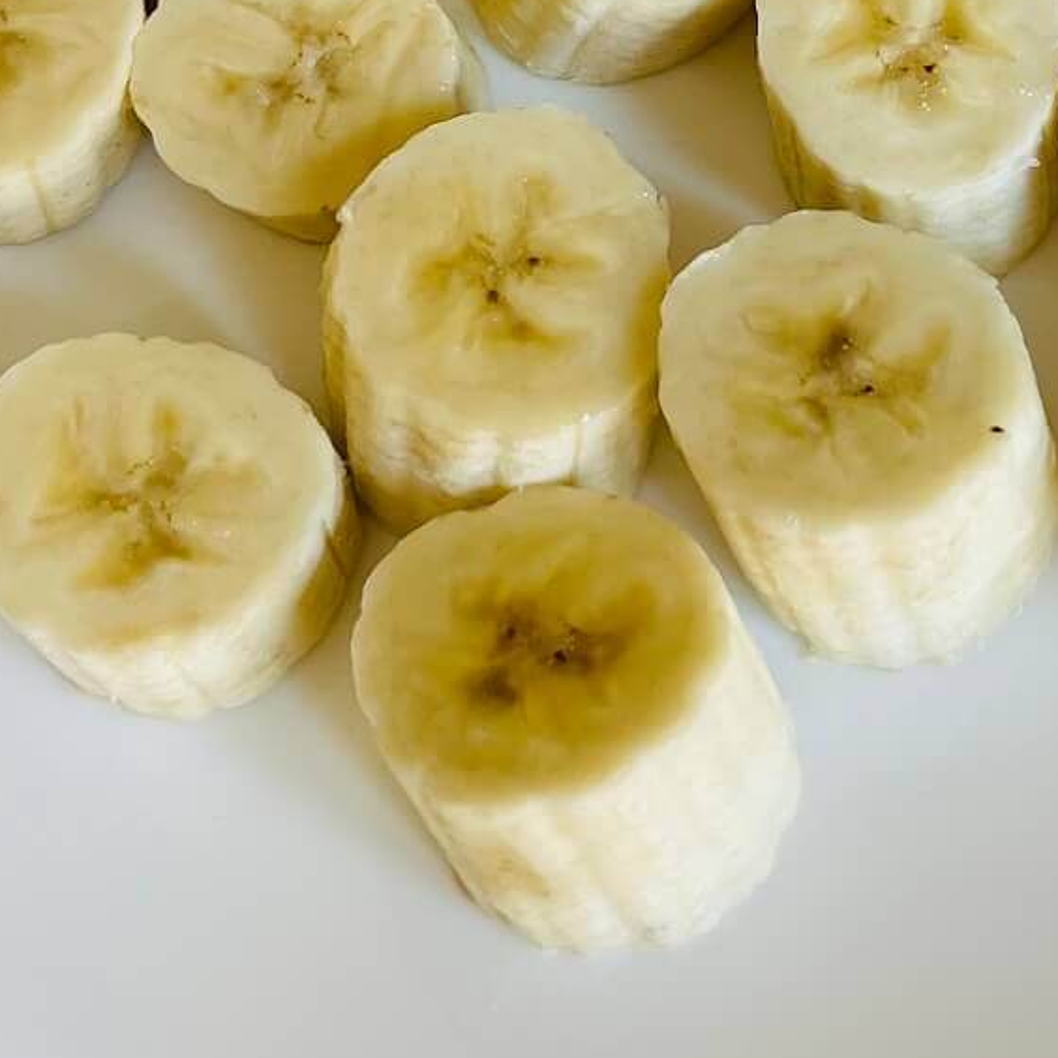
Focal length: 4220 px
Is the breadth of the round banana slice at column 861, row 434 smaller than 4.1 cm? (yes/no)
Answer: Yes.
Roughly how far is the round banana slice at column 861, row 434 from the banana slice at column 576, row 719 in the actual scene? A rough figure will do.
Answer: About 3 cm.
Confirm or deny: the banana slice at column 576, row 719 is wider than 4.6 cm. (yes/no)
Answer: No.
